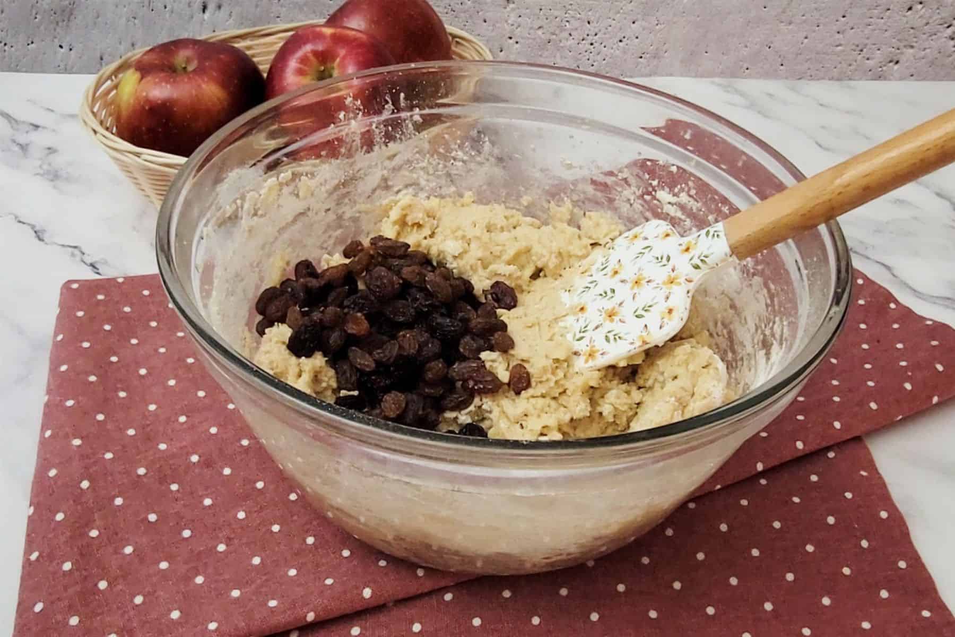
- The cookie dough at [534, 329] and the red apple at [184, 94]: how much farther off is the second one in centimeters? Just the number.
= 8.9
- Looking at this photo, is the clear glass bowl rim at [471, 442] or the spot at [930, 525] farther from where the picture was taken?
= spot at [930, 525]
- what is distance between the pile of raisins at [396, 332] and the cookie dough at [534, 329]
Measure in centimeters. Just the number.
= 5.6
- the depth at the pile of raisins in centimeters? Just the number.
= 52.5
